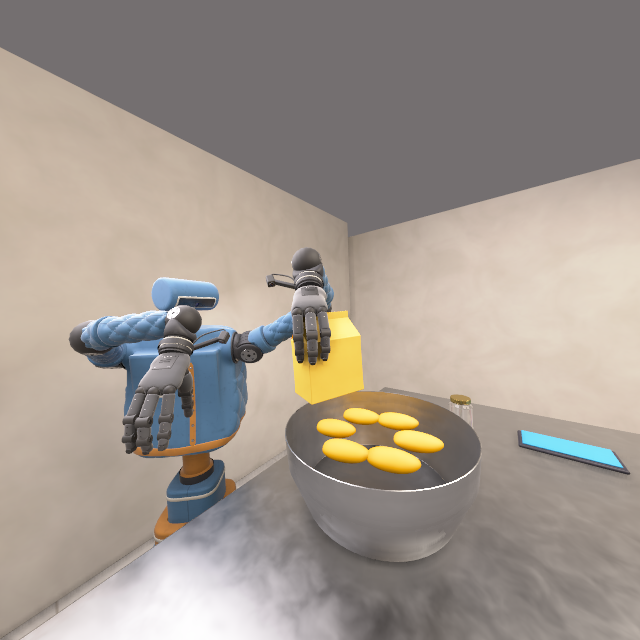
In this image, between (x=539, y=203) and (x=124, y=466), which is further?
(x=539, y=203)

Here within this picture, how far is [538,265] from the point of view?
6.736 feet

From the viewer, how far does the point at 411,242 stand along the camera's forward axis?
2.72 metres

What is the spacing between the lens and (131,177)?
1370mm

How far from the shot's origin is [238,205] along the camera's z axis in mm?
1919

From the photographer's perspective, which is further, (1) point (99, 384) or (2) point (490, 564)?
(1) point (99, 384)

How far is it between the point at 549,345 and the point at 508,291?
57.1 cm

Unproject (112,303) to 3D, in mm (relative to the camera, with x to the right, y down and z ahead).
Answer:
(-1170, -93, 1301)

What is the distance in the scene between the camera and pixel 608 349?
182.9 cm

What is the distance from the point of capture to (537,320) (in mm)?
2077

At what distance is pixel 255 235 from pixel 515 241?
2388 mm

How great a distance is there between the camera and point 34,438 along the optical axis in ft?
3.56

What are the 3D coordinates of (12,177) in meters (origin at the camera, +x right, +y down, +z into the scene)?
(-1.385, -0.642, 1.039)

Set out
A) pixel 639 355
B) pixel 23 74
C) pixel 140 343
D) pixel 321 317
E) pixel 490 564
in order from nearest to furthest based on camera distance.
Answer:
1. pixel 321 317
2. pixel 490 564
3. pixel 140 343
4. pixel 23 74
5. pixel 639 355

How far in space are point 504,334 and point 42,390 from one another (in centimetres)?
331.2

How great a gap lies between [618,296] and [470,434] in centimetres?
226.2

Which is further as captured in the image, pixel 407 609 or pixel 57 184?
pixel 57 184

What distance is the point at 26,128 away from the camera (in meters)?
1.07

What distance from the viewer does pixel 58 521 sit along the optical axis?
1.14 m

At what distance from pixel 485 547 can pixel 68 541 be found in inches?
73.50

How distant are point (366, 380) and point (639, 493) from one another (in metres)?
2.59

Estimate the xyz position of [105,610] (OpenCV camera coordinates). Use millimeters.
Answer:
(-399, 540, 429)

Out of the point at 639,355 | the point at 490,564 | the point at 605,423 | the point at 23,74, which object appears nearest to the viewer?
the point at 490,564
